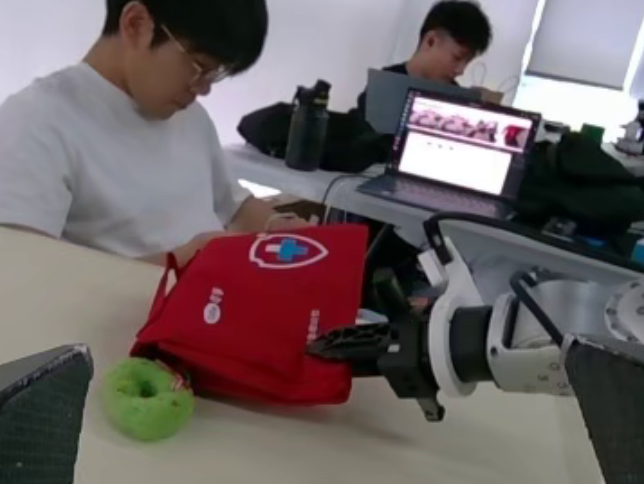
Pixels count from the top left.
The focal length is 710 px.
Camera distance of the white T-shirt at (109,152)?
97.7 cm
In this image, is the point at (11,425) over 4 cm away from the camera?
Yes
For my depth test, please say which of the point at (581,320) and the point at (285,360) is the farther object.
The point at (285,360)
How far does the camera sit from the point at (643,446)?
8.6 cm
Please determine whether the point at (412,394) is closer to the camera than the point at (121,224).
Yes
